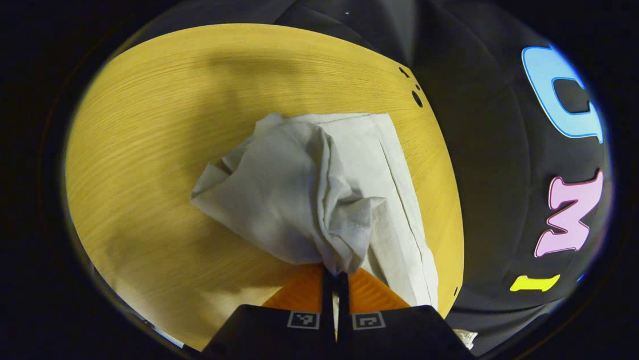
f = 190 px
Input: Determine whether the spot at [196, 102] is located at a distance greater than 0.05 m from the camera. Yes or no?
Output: Yes.
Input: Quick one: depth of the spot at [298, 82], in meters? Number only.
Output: 0.153
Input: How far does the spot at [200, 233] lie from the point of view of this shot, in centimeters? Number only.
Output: 9.0
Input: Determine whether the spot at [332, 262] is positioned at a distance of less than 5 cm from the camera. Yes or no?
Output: No.
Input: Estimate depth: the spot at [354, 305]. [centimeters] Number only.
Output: 6.9
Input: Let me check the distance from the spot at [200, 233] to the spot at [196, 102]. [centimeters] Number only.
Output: 10.0
